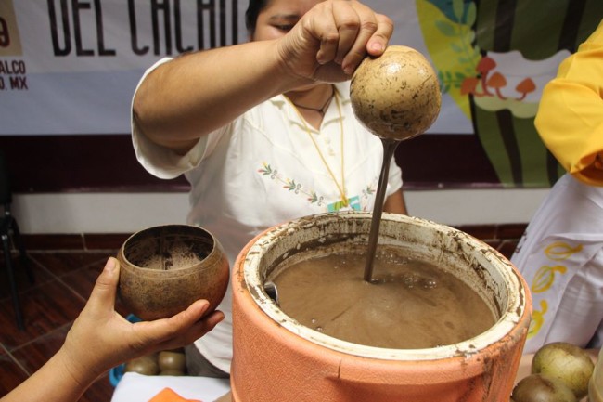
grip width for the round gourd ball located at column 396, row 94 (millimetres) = 103
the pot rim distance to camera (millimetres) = 769
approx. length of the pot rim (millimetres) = 315
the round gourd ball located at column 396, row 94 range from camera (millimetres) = 857
